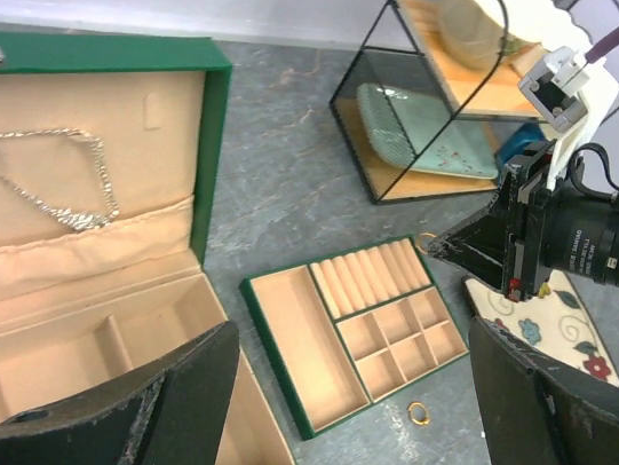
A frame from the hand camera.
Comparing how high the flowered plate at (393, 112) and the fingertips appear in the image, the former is higher.
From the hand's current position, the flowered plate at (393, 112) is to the right.
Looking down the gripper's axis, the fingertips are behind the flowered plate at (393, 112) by 0.380 m.
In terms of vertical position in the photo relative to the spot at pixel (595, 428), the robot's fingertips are further up.
